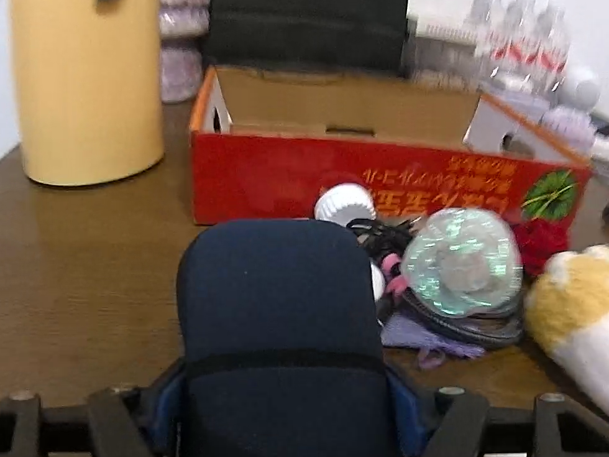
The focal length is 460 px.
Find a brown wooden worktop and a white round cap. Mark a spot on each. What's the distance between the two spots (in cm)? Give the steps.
Brown wooden worktop: pixel (39, 281), depth ~ 26.3 cm
White round cap: pixel (342, 202), depth ~ 30.0 cm
Offset across the image ~ 20.0 cm
Depth offset = 30.0 - 26.3 = 3.7 cm
Distance = sqrt(offset across the image**2 + depth offset**2) = sqrt(20.0**2 + 3.7**2) = 20.3 cm
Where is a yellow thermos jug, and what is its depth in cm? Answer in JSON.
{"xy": [82, 46], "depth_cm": 30.4}
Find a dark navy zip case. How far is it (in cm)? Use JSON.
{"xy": [278, 344], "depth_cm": 12.5}
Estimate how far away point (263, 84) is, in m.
0.480
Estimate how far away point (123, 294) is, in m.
0.261
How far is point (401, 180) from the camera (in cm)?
31.2
